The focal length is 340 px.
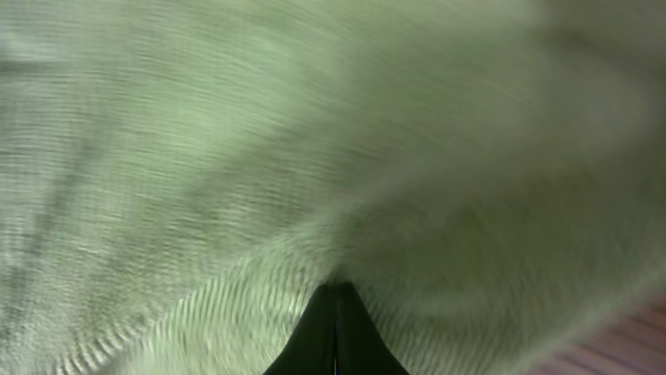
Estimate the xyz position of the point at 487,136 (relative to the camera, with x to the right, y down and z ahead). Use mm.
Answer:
(42, -13, 89)

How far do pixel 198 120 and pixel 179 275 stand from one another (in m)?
0.044

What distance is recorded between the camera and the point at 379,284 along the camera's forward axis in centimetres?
9.3

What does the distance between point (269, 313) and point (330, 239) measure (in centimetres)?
2.7

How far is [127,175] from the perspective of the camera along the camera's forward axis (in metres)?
0.095

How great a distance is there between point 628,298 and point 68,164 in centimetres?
15.7

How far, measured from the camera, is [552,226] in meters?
0.088

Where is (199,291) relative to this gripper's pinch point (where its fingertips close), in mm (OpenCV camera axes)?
(-37, -5, 1)

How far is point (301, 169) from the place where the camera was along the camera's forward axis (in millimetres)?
93

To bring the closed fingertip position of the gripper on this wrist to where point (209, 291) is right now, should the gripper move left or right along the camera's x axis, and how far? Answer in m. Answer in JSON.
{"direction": "left", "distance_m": 0.034}

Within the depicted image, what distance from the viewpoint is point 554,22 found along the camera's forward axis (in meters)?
0.085

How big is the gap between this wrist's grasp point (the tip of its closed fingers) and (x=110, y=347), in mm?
66

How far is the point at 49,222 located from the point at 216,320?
5.5 centimetres

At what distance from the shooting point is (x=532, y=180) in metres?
0.088

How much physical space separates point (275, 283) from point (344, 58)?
0.064 m

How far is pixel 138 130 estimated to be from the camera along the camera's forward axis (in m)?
0.095

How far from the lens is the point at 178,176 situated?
0.307 feet

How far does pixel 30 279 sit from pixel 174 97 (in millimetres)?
66

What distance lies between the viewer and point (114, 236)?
0.094m

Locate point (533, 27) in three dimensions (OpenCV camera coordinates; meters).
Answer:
(0.052, -0.041, 0.086)

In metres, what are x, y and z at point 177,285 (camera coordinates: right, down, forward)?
(-0.043, 0.028, 0.096)
